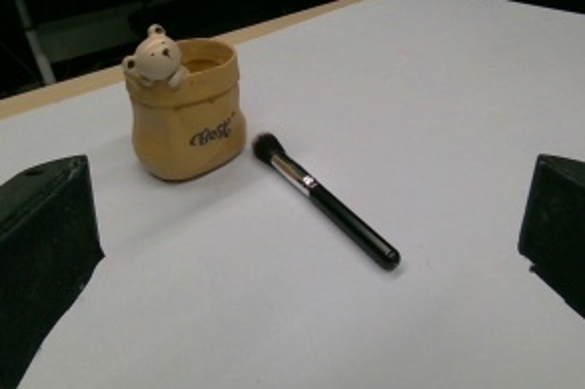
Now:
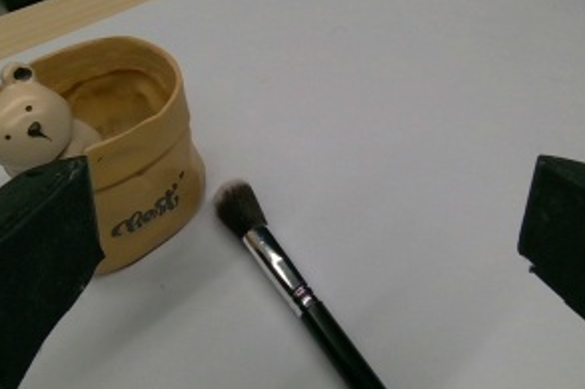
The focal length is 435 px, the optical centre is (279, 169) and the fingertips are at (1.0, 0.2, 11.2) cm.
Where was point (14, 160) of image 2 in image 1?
[150, 67]
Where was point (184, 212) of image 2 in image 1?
[232, 145]
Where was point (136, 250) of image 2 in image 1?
[202, 164]
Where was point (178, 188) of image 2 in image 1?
[231, 122]
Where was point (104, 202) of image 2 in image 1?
[188, 116]
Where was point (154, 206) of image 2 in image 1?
[216, 128]
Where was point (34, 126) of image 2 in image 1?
[166, 50]
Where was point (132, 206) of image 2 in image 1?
[204, 123]
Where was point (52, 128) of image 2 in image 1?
[173, 53]
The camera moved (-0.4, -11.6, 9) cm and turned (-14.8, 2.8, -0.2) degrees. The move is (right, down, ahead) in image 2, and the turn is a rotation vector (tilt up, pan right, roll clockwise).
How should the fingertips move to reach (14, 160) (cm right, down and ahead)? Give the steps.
Match in image 1: (150, 67)
Lens distortion: small
With the camera's turn undone = (150, 67) rotated by (14.8, -2.8, 0.2) degrees = (112, -66)
Disparity in y = -66 - 160 = -226 px
Pixels from centre = -66 - 169 = -235 px
Depth = (focal length * move down - pixels from centre * move ahead) / disparity = (435 * (-11.6) - (-235) * 9) / (-226) = (-5046 - (-2115)) / (-226) = -2931 / (-226) = 13.0 cm
Right of the camera = (x - centre x) * depth / focal length = (14 - 279) * 13.0 / 435 = -7.9 cm
Down from the camera = (y - centre y) * depth / focal length = (160 - 169) * 13.0 / 435 = -0.3 cm
From the fingertips = (right, down, depth) - fingertips = (-7.9, -0.3, 13.0) - (1.0, 0.2, 11.2) = (-8.9, -0.5, 1.8) cm
Would closing now pinch that exact spot? no
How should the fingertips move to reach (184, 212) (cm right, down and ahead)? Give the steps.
Match in image 1: (232, 145)
Lens distortion: small
With the camera's turn undone = (232, 145) rotated by (14.8, -2.8, 0.2) degrees = (208, 27)
Disparity in y = 27 - 212 = -185 px
Pixels from centre = 27 - 169 = -142 px
Depth = (focal length * move down - pixels from centre * move ahead) / disparity = (435 * (-11.6) - (-142) * 9) / (-185) = (-5046 - (-1278)) / (-185) = -3768 / (-185) = 20.4 cm
Right of the camera = (x - centre x) * depth / focal length = (184 - 279) * 20.4 / 435 = -4.5 cm
Down from the camera = (y - centre y) * depth / focal length = (212 - 169) * 20.4 / 435 = 2.0 cm
From the fingertips = (right, down, depth) - fingertips = (-4.5, 2.0, 20.4) - (1.0, 0.2, 11.2) = (-5.5, 1.8, 9.2) cm
Would closing now pinch that exact spot? no
